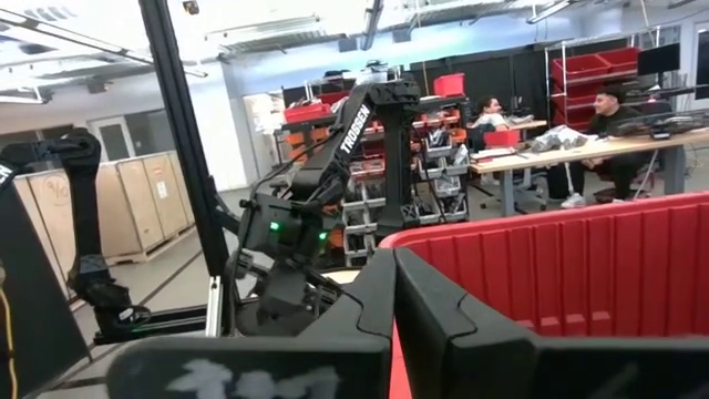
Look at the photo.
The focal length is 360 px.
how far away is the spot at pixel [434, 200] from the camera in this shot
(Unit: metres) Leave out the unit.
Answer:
2.27
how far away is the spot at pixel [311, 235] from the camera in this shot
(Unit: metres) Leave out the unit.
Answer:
0.51
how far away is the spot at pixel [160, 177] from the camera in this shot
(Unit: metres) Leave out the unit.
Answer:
3.78
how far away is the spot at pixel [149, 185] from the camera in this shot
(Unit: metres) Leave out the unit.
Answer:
3.62
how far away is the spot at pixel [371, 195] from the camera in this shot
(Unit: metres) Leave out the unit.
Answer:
2.19
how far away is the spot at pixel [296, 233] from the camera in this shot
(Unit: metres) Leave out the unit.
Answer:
0.49
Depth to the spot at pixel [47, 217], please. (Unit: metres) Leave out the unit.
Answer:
2.68
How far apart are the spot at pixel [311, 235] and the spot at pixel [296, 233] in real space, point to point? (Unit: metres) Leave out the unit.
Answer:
0.03
